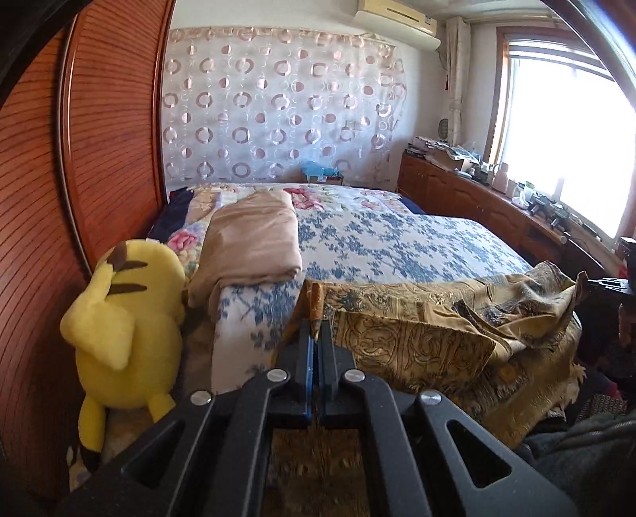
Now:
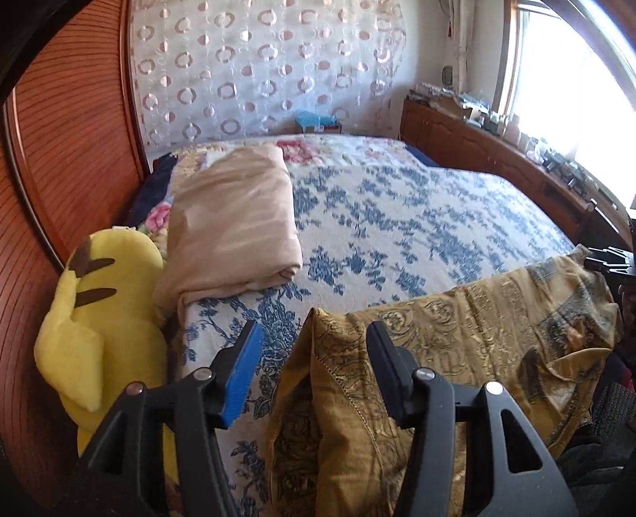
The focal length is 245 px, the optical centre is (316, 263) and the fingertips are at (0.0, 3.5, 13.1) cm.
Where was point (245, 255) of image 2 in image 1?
[265, 259]
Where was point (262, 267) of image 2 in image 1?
[276, 267]
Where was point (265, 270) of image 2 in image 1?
[278, 269]
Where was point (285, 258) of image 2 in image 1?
[291, 262]
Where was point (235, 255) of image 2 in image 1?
[258, 259]
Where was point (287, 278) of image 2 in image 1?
[291, 276]
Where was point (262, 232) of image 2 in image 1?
[277, 247]
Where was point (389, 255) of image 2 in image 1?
[362, 269]
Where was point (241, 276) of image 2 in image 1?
[261, 271]
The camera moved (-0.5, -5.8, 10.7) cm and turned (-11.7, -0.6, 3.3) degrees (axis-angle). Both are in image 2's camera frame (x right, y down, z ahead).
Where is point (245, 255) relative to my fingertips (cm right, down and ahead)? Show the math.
Match in image 1: (265, 259)
Lens distortion: small
With the camera's turn undone = (265, 259) rotated by (11.7, 0.6, -3.3) degrees = (265, 211)
Parallax in y = 211 − 255 = -44 px
Pixels from centre = 211 − 263 = -52 px
Depth = (focal length × move down − pixels from centre × move ahead) ÷ parallax = (245 × (-5.8) − (-52) × 10.7) ÷ (-44) = (-1421 − (-556.4)) ÷ (-44) = -864.6 ÷ (-44) = 19.7 cm
Right of the camera ≈ -5.9 cm
Down from the camera ≈ -0.7 cm
Offset = (right, down, depth) − fingertips = (-5.9, -0.7, 19.7) − (0.0, 3.5, 13.1) = (-5.9, -4.2, 6.6) cm
Between the fingers? no
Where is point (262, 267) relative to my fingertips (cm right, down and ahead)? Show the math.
Match in image 1: (276, 267)
Lens distortion: small
With the camera's turn undone = (276, 267) rotated by (11.7, 0.6, -3.3) degrees = (277, 219)
Parallax in y = 219 − 267 = -48 px
Pixels from centre = 219 − 263 = -44 px
Depth = (focal length × move down − pixels from centre × move ahead) ÷ parallax = (245 × (-5.8) − (-44) × 10.7) ÷ (-48) = (-1421 − (-470.8)) ÷ (-48) = -950.2 ÷ (-48) = 19.8 cm
Right of the camera = (x − centre x) × depth ÷ focal length = (262 − 316) × 19.8 ÷ 245 = -4.4 cm
Down from the camera = (y − centre y) × depth ÷ focal length = (267 − 263) × 19.8 ÷ 245 = 0.3 cm
Offset = (right, down, depth) − fingertips = (-4.4, 0.3, 19.8) − (0.0, 3.5, 13.1) = (-4.4, -3.2, 6.7) cm
Between the fingers? no
